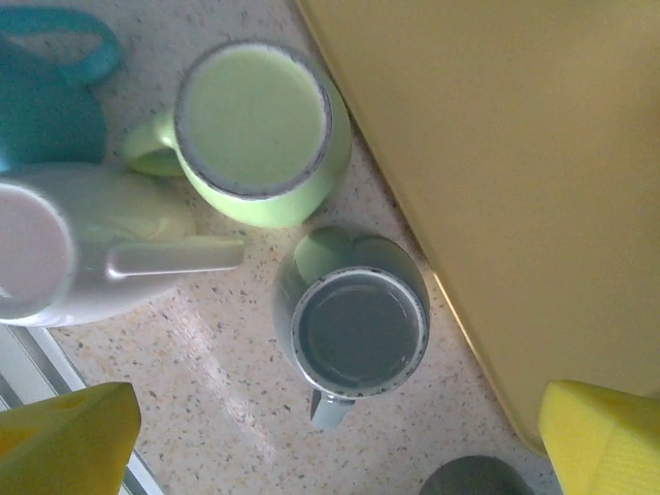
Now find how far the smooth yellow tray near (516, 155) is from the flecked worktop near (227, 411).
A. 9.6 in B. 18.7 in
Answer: A.
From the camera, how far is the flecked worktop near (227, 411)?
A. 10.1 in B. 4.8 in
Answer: A.
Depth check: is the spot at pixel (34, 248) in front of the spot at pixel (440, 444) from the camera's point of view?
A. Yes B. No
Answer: A.
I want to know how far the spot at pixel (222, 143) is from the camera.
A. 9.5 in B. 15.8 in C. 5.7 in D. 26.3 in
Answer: C.
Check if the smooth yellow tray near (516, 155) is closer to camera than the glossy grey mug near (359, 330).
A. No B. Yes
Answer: A.
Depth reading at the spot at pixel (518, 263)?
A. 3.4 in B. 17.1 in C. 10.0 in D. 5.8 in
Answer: C.
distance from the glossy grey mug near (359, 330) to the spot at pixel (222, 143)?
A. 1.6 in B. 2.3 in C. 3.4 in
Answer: C.
